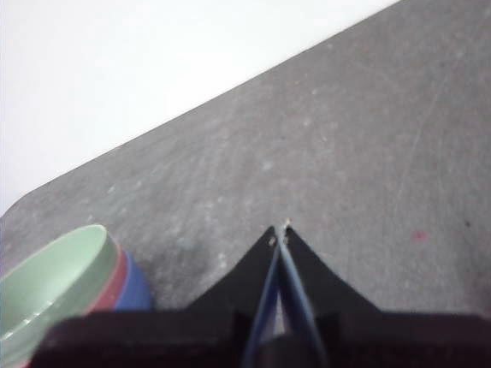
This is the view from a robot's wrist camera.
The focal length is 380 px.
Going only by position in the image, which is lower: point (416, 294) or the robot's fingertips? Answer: point (416, 294)
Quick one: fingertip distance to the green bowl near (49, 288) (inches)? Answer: 14.9 in
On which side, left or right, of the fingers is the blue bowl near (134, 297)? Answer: left
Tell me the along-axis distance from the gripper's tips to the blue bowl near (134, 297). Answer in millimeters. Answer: 163 mm
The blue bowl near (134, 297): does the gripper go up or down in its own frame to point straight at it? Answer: down
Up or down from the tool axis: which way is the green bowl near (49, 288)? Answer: down
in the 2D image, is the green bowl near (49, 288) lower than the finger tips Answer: yes
